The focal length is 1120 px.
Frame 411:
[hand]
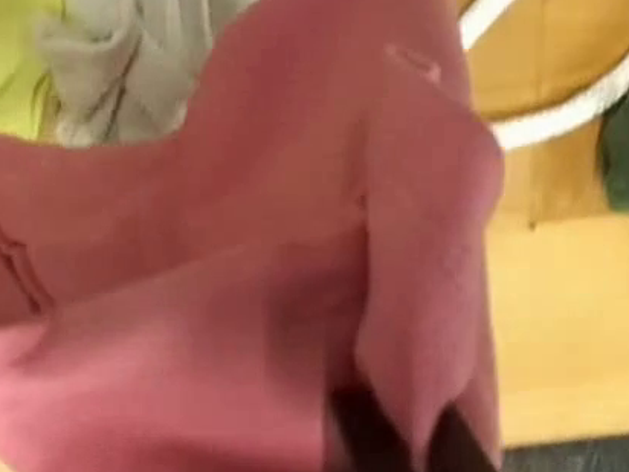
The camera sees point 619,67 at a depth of 607 millimeters.
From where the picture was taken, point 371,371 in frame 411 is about 161 millimeters away.
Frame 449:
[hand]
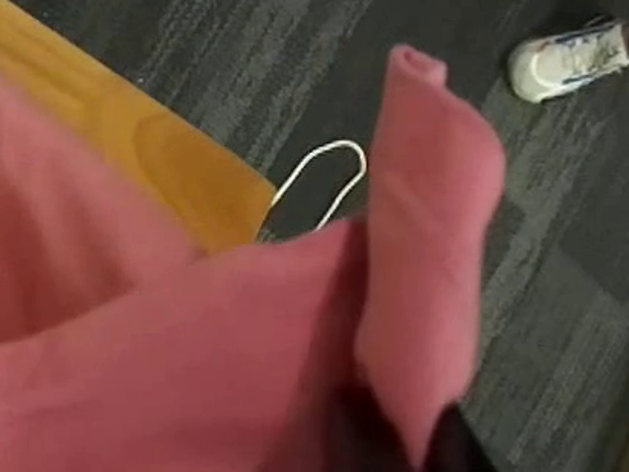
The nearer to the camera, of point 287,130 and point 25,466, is point 25,466.
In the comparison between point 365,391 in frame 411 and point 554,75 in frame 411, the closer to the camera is point 365,391 in frame 411.
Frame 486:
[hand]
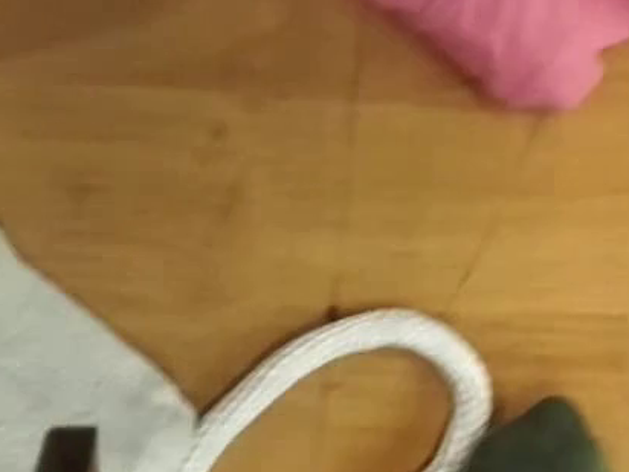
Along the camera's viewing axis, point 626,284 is 468 millimeters out.
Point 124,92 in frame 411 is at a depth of 543 millimeters.
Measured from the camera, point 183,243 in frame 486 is 394 millimeters away.
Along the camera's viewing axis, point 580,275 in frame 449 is 1866 millimeters out.
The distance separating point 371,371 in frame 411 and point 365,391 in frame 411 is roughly 4 millimeters.
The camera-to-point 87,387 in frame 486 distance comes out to 383 millimeters.
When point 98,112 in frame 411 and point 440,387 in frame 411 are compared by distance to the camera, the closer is point 440,387 in frame 411.
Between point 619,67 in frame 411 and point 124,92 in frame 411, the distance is 256 millimeters.
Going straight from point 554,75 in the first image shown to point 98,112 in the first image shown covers 238 millimeters.
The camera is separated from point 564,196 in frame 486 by 449 millimeters.
